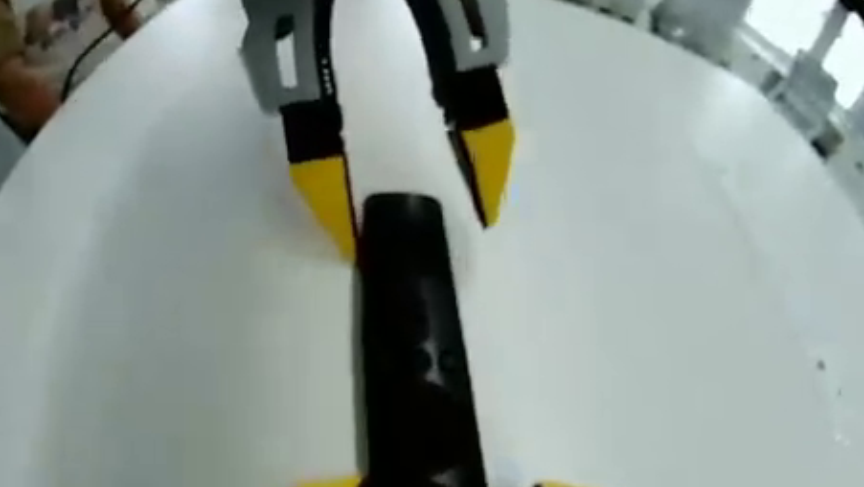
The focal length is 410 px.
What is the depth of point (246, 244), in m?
0.171
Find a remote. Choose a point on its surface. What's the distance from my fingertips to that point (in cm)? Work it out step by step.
Where the fingertips would meet: at (477, 448), depth ≈ 12.8 cm
Remote: at (420, 369), depth ≈ 13.6 cm
Ahead = object depth − fingertip depth = 13.6 − 12.8 = 0.8 cm
Right of the fingertips ≈ -1.9 cm
Down from the fingertips ≈ -2.6 cm
Straight-line distance = √(ahead² + right² + down²) = √(0.8² + (-1.9)² + (-2.6)²) = 3.3 cm
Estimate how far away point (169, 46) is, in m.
0.278
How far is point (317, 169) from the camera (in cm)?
14.1
